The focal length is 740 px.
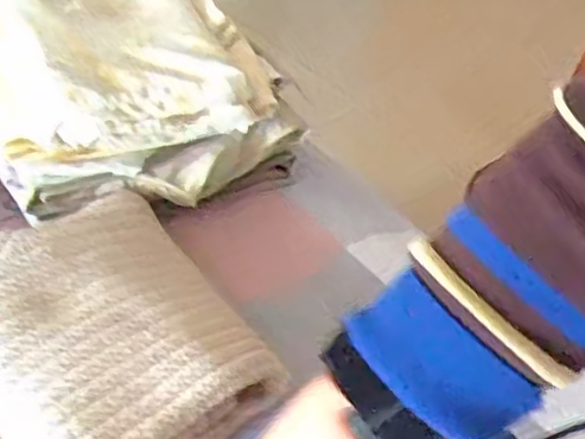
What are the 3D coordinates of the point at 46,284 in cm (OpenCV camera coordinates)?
(-16.5, 4.4, 49.8)

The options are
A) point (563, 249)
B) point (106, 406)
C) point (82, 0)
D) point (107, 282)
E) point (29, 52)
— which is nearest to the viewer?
point (563, 249)

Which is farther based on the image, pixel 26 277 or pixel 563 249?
pixel 26 277

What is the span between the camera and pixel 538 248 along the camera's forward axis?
1.003 feet

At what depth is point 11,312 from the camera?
1.569 feet

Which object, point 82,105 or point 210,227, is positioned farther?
point 210,227

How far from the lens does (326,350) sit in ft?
1.12

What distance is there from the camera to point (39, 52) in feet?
1.88

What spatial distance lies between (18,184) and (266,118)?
0.21m

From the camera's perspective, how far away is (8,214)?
24.82 inches

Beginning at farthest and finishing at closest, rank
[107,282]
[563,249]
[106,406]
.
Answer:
[107,282]
[106,406]
[563,249]

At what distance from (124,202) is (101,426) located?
8.27 inches

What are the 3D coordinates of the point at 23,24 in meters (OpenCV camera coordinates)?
(-0.214, -0.155, 0.601)

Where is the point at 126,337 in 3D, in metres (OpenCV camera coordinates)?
(-0.105, 0.075, 0.464)

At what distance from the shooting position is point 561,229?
303 millimetres

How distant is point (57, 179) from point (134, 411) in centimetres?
22.3

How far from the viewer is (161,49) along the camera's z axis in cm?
59.6

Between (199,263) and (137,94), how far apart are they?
13.7 centimetres

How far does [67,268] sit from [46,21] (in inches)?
8.54

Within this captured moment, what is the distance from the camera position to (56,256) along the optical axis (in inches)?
20.36

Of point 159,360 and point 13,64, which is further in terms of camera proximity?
point 13,64

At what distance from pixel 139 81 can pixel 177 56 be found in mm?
41

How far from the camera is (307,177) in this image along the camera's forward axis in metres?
0.66
